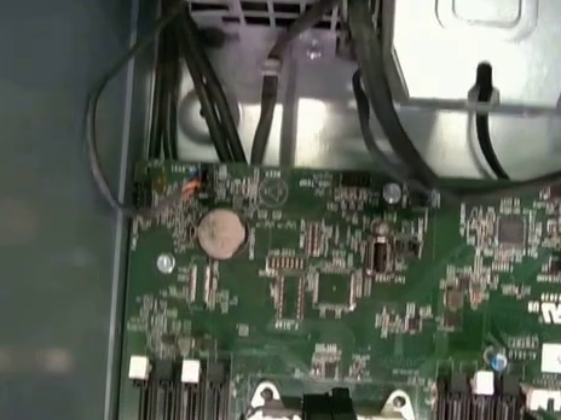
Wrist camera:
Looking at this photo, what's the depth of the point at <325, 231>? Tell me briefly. Depth: 8 inches.
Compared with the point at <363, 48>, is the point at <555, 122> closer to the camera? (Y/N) N.
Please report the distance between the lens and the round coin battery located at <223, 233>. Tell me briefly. Close to 8 inches.
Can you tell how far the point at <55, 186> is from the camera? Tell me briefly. Maybe 6 inches.
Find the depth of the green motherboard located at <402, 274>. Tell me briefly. Looks like 8 inches.
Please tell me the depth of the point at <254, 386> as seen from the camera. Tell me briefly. Around 8 inches.
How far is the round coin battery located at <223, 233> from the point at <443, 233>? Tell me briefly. Around 4 inches, point to point.
